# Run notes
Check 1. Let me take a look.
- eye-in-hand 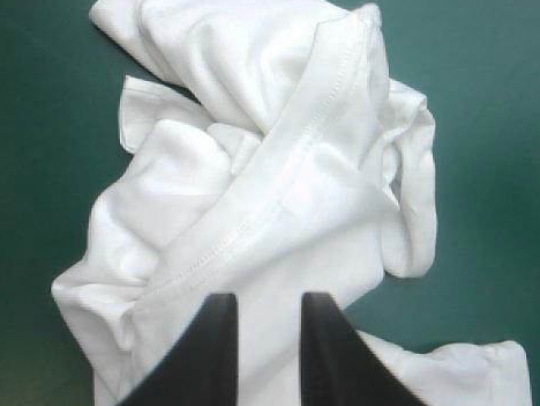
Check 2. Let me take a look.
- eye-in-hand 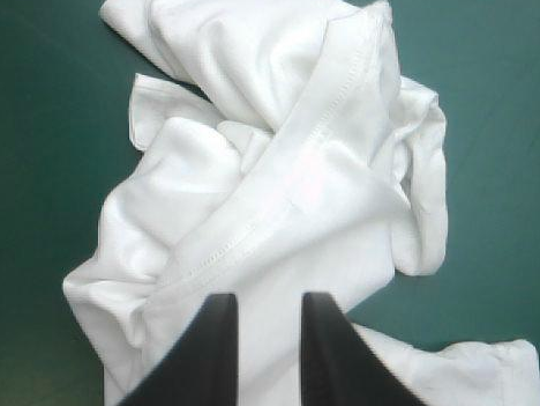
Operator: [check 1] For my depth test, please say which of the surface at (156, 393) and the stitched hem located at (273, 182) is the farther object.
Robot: the stitched hem located at (273, 182)
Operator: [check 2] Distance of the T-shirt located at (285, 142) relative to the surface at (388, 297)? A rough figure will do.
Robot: 12 cm
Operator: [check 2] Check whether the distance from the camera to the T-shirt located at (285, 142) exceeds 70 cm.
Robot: no
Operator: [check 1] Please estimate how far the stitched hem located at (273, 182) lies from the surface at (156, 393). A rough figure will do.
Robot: 19 cm
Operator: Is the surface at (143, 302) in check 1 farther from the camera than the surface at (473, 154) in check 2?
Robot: no
